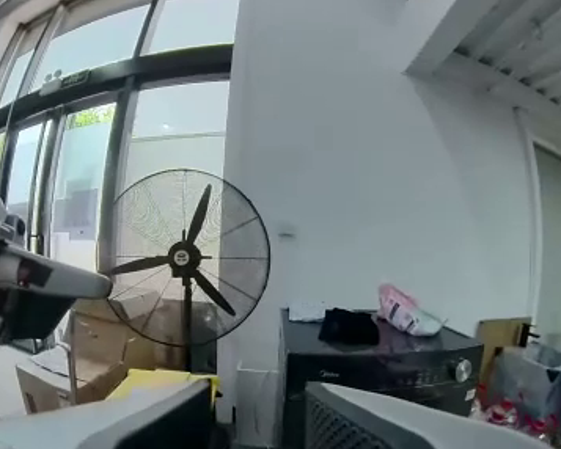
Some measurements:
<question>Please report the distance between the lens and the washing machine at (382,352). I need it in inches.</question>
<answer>19.9 inches</answer>
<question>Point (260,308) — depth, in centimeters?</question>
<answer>122.8 centimeters</answer>
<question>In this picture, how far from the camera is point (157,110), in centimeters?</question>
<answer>168.2 centimeters</answer>
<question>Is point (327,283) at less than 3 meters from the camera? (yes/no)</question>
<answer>yes</answer>
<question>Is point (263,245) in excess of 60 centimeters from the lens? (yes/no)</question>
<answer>yes</answer>
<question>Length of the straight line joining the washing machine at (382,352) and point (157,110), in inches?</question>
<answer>81.3 inches</answer>
